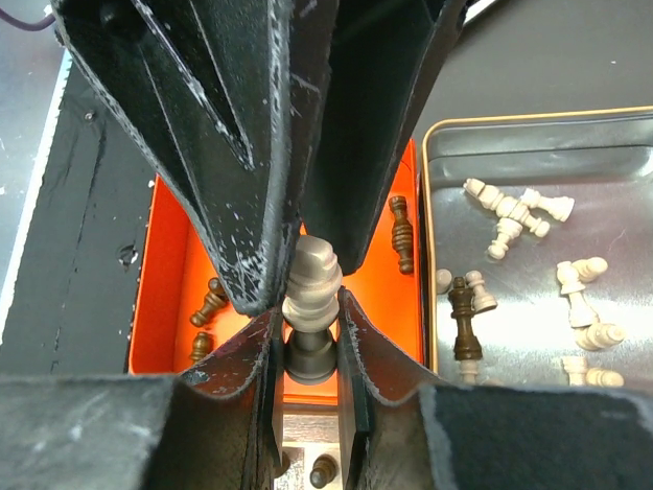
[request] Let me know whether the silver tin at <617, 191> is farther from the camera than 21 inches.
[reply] no
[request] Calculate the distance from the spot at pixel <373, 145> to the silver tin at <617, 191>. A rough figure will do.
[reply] 11 inches
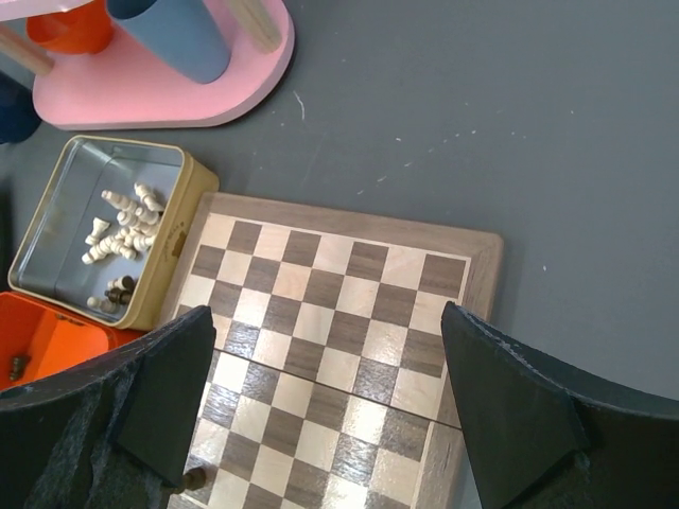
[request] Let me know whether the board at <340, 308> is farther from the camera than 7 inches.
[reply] yes
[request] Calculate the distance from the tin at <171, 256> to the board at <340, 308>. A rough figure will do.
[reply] 7 inches
